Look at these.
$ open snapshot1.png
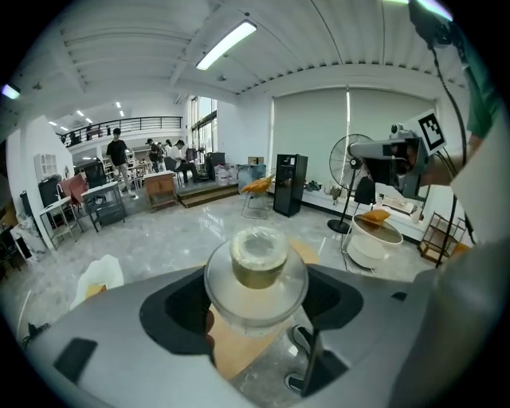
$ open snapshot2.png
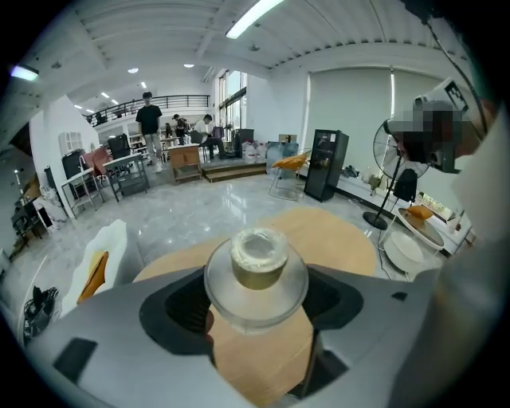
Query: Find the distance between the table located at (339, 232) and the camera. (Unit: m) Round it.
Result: 0.5 m
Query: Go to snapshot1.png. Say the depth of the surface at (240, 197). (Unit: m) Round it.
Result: 3.1 m
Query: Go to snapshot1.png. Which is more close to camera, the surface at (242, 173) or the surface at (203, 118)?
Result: The surface at (242, 173)
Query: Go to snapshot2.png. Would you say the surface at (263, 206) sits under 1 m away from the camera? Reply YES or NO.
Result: NO
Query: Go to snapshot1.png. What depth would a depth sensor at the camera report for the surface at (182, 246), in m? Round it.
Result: 1.4 m
